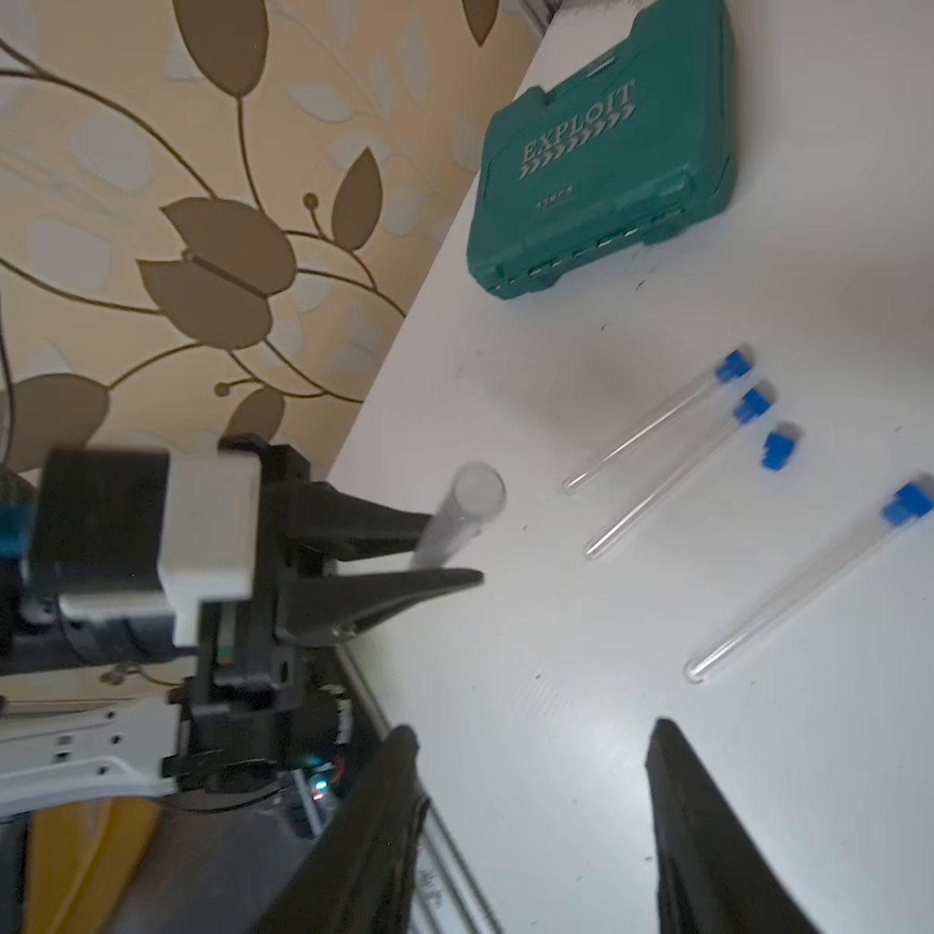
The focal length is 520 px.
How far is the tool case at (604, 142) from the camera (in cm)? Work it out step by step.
Real size ≈ 23.5 cm
Opposite edges: (477, 194), (733, 90)
Size in pixels = √((733 - 477)² + (194 - 90)²) = 276 px
Depth = focal length × real size / size in pixels = 520 × 23.5 / 276 = 44.3 cm
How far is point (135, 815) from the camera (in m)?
0.703
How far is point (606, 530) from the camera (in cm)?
38.6
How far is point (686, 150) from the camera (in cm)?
37.2
